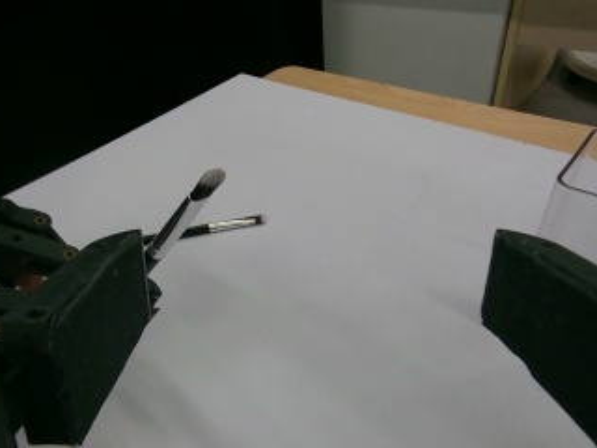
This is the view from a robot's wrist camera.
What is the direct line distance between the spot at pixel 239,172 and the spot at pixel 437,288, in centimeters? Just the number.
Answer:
22.5
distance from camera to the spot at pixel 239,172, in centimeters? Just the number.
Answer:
41.1
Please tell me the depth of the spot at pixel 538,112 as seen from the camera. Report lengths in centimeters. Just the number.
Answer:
156.7
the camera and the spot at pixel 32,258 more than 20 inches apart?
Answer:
No
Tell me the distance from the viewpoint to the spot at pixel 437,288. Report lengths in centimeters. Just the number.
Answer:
27.7
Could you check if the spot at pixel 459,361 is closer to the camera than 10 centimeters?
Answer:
No
